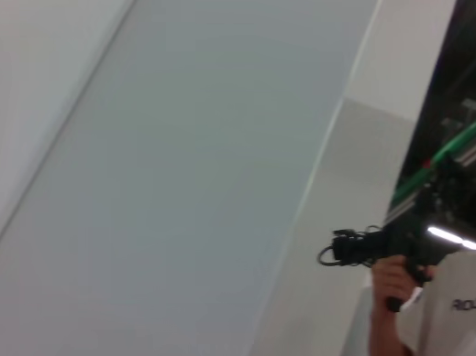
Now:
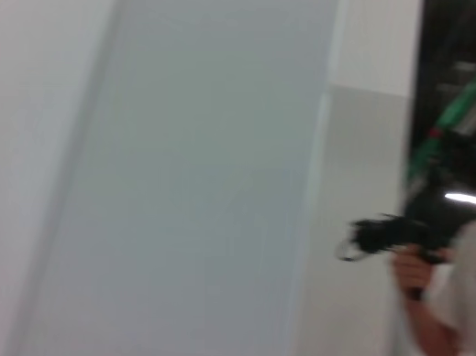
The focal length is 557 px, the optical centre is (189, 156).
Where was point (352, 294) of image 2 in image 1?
[322, 303]
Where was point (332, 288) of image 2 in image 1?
[303, 294]
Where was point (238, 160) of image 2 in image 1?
[242, 142]
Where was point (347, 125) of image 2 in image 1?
[350, 136]
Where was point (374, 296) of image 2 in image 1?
[343, 310]
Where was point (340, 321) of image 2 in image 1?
[304, 328]
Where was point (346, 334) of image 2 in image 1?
[307, 342]
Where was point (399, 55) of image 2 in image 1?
[416, 77]
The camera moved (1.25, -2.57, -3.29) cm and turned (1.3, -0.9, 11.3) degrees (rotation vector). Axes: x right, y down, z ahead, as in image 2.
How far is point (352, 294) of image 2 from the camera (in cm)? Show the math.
Same point in image 1: (322, 303)
Lens distortion: small
Corrected for the turn = (322, 303) rotated by (-1.3, 0.9, -11.3) degrees = (360, 287)
Disparity in x = 360 - 352 = 8 px, too small to triangulate
Estimated depth ~ 170.1 cm
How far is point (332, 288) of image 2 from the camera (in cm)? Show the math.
Same point in image 1: (303, 294)
Lens distortion: small
Corrected for the turn = (303, 294) rotated by (-1.3, 0.9, -11.3) degrees = (339, 282)
Disparity in x = 339 - 332 = 7 px, too small to triangulate
Estimated depth ~ 170.8 cm
